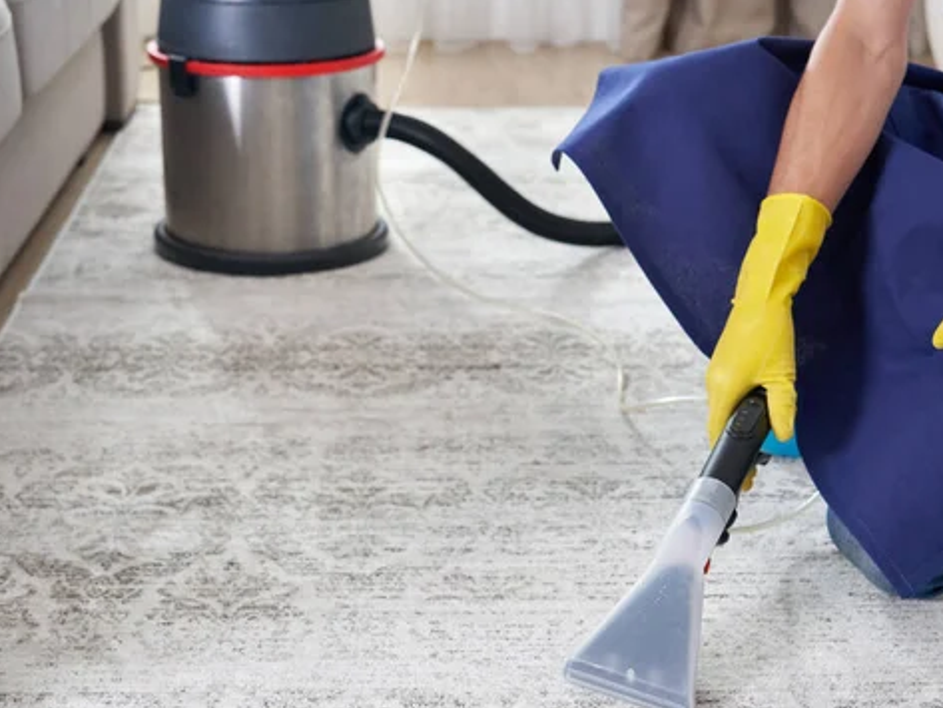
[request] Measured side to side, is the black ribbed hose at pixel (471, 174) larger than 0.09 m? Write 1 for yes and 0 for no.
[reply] 0
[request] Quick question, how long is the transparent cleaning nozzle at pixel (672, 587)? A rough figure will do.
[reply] 0.3 m
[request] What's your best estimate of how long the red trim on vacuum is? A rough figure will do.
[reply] 0.3 m
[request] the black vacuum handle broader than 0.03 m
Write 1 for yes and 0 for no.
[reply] 1
